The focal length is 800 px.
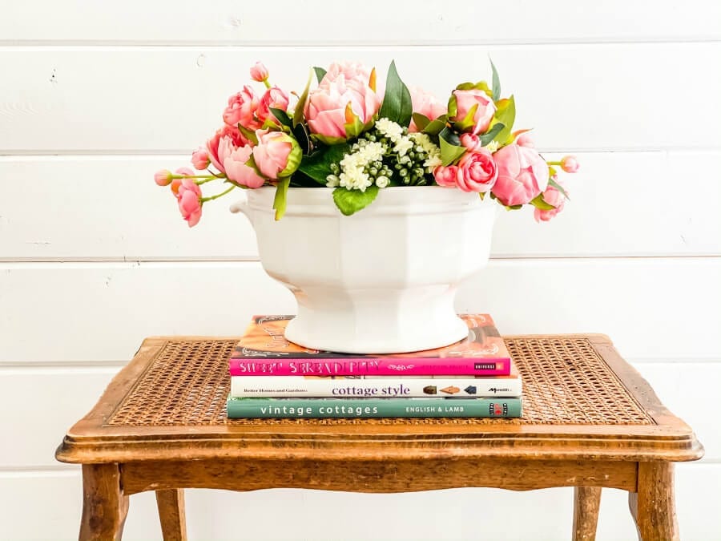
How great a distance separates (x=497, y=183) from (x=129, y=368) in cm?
53

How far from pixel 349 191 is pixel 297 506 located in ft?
2.32

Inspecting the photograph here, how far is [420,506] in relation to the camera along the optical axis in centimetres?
132

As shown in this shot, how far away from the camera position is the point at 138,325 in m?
1.26

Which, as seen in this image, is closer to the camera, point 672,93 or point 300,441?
point 300,441

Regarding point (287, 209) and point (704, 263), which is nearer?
point (287, 209)

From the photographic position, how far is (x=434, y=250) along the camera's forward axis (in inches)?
33.1

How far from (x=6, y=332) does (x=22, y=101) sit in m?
0.36

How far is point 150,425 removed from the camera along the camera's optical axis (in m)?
0.82

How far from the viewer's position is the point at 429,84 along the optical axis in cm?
119

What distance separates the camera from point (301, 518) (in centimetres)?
131

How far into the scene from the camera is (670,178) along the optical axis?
1.22m

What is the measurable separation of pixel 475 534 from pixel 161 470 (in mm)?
681

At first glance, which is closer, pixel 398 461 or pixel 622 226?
pixel 398 461

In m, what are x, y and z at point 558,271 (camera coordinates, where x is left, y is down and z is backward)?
(-0.31, 0.00, -1.25)

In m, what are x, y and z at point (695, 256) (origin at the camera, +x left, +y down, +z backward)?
(-0.52, -0.02, -1.24)

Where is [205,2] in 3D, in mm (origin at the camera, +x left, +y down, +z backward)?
(227, -393, -1175)

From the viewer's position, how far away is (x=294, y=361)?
854mm

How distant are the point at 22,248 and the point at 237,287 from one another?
33 centimetres

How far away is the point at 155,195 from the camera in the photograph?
123 cm

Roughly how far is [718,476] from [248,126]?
0.97m
